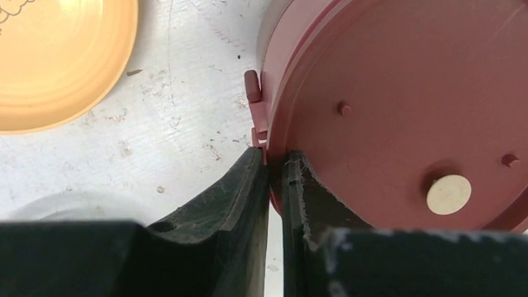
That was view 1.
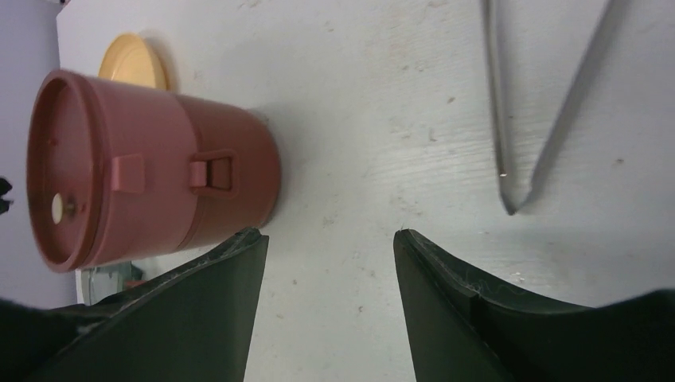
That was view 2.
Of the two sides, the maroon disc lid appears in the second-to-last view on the right.
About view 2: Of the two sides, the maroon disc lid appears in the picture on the left.
